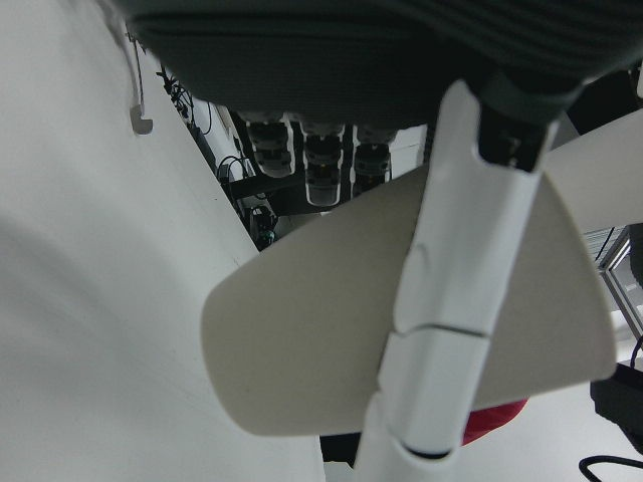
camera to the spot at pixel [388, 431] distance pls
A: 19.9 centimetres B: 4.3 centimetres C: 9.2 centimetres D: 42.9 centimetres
C
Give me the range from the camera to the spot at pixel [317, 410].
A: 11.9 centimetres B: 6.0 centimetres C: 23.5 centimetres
A
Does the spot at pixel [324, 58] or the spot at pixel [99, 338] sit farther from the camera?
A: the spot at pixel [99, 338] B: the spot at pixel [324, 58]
A
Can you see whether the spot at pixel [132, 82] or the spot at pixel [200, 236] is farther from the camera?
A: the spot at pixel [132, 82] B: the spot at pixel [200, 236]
B
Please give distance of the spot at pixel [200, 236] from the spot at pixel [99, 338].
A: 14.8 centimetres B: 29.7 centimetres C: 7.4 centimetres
B
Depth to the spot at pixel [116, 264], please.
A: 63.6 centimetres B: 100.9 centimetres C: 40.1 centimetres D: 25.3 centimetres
C
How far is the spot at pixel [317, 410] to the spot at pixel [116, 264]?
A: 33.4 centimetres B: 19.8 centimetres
A
